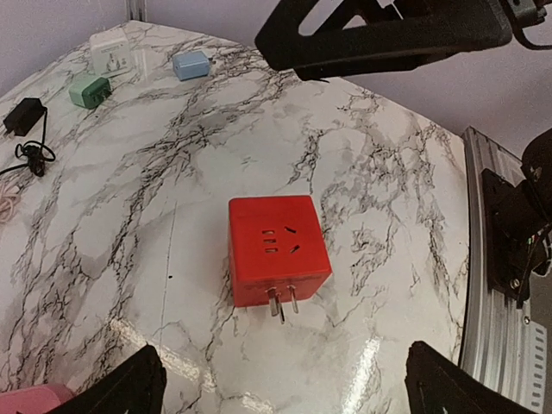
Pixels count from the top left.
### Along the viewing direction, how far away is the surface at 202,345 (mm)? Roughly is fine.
188mm

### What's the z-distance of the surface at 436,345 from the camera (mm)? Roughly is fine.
213mm

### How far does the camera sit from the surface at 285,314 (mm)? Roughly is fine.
212mm

